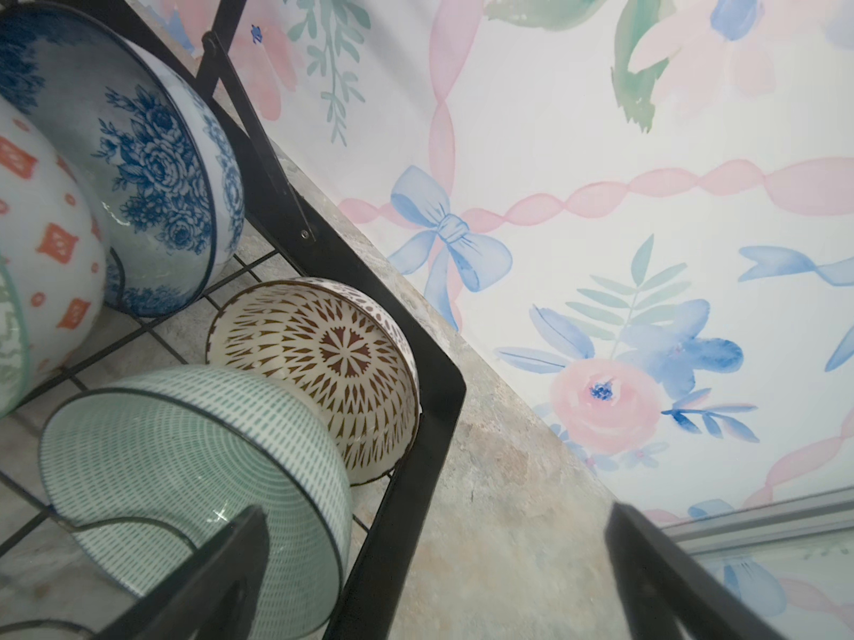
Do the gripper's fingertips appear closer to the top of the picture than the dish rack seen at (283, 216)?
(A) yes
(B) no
(B) no
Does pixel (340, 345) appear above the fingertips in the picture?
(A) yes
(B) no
(A) yes
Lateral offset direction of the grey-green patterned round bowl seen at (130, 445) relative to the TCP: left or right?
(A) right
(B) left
(B) left
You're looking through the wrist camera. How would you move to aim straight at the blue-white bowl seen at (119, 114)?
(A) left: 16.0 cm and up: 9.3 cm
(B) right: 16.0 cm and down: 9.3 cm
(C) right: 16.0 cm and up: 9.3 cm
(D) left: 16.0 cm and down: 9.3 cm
(A) left: 16.0 cm and up: 9.3 cm
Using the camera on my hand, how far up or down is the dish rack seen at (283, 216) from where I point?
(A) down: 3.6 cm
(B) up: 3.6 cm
(B) up: 3.6 cm
